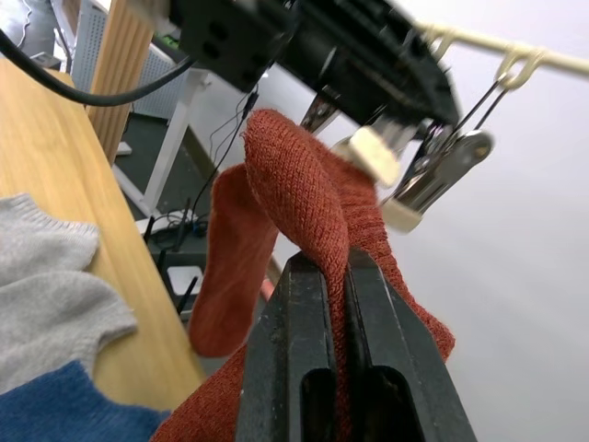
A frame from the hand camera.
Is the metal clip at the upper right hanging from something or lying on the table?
The metal clip is hanging from a ring on a pale rod.
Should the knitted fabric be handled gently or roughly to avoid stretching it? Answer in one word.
Gently
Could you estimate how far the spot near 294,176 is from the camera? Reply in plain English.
I'd estimate 8.9 centimetres.
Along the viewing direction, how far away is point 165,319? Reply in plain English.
It's about 30.7 centimetres away.
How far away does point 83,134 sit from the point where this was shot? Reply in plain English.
Depth: 42.5 centimetres.
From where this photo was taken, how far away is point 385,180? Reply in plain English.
I'd say 12.3 centimetres.
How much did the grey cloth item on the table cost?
I can't tell its price from the photo.
